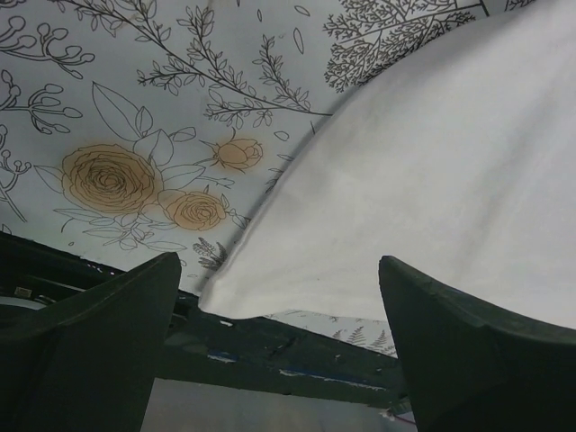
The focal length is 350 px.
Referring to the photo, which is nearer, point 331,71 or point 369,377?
point 331,71

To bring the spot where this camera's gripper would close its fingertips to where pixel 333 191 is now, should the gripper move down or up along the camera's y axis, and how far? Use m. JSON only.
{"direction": "up", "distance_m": 0.032}

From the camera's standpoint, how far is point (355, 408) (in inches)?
20.80

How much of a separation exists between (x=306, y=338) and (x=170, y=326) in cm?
12.4

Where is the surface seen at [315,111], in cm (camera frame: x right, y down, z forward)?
(1.4, -4.4, 14.4)

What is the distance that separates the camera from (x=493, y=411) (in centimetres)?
7.0

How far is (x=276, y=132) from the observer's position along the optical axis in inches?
5.83

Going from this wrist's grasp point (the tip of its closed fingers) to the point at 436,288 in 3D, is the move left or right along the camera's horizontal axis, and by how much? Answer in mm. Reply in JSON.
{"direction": "right", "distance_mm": 47}

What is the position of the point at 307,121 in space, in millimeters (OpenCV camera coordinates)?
(11, -41, 147)

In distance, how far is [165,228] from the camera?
0.18 meters

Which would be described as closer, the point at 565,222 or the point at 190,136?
the point at 190,136

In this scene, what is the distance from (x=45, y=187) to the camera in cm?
14.8

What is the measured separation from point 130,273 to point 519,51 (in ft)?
0.56

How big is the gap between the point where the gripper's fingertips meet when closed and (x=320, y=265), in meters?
0.08

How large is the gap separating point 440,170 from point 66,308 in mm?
171

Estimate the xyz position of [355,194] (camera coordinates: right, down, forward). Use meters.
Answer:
(0.039, -0.013, 0.182)

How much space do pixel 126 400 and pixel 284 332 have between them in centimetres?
20.7

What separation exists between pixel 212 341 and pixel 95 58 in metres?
0.23

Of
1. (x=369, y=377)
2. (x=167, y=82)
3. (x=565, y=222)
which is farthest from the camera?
(x=369, y=377)

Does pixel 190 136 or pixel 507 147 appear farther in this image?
pixel 507 147

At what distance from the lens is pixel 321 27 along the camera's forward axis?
4.75 inches

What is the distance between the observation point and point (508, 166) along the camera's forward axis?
0.19m

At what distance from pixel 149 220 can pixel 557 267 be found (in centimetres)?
32.1

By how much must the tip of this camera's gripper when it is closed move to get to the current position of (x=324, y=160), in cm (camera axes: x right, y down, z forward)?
(2.1, -4.5, 1.3)

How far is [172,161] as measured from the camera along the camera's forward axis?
0.490ft

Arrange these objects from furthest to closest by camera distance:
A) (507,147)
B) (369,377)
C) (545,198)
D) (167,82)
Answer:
1. (369,377)
2. (545,198)
3. (507,147)
4. (167,82)

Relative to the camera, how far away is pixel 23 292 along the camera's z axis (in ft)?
0.59
